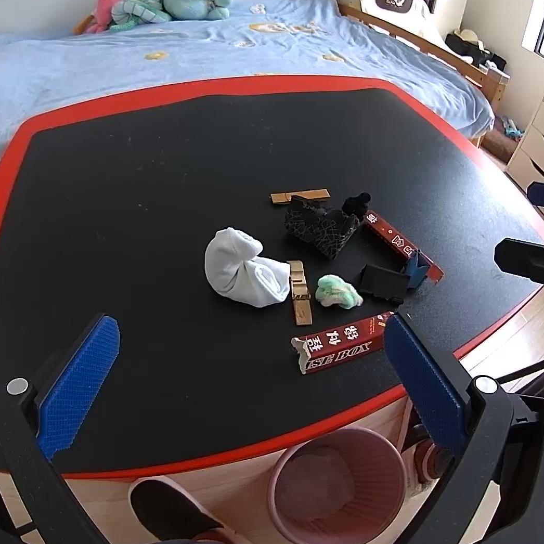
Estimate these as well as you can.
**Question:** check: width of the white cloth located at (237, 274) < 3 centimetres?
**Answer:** no

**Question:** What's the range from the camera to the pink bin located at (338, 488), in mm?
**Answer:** Somewhere near 446 millimetres.

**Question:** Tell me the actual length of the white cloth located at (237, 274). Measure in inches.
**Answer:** Estimated 2.7 inches.

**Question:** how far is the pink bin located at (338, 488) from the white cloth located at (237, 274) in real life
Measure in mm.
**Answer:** Roughly 542 millimetres in a straight line.

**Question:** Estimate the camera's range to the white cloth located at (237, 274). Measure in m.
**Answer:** That's 0.226 metres.

